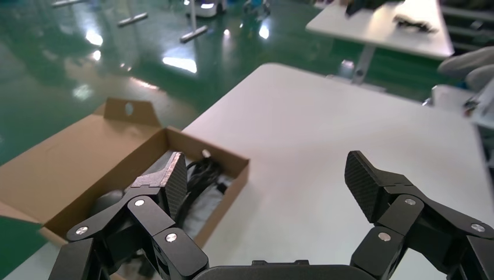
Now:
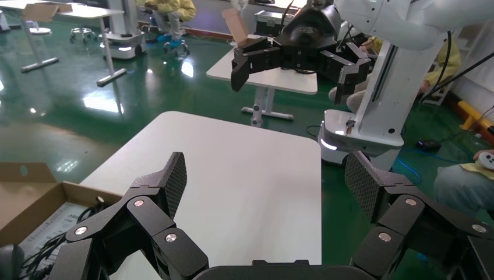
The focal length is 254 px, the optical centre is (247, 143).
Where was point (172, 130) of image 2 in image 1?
[274, 85]
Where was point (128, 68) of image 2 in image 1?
[208, 26]
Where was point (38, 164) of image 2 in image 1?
[143, 103]
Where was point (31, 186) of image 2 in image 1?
[136, 128]
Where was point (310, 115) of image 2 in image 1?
[405, 91]
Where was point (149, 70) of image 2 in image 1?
[226, 31]
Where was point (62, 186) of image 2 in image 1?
[166, 132]
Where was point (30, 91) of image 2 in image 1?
[122, 44]
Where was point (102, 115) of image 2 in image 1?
[182, 72]
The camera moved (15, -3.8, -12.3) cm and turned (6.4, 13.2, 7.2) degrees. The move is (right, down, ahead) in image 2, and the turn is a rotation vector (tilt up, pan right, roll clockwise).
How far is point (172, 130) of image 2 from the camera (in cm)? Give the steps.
In image 1: (274, 85)
Lens distortion: small
Without the rotation = (274, 85) rotated by (-6.4, -13.2, -7.2) degrees = (210, 115)
Parallax in x = 210 − 172 = 38 px
Pixels from centre = 210 − 247 = -37 px
Depth = (focal length × move right − pixels from centre × move ahead) ÷ parallax = (254 × 15 − (-37) × (-12.3)) ÷ 38 = (3810 − 455.1) ÷ 38 = 3354.9 ÷ 38 = 88.3 cm
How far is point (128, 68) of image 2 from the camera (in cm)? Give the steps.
In image 1: (208, 26)
Lens distortion: small
Without the rotation = (208, 26) rotated by (-6.4, -13.2, -7.2) degrees = (135, 62)
Parallax in x = 135 − 128 = 7 px, too small to triangulate
Depth ≈ 346.8 cm
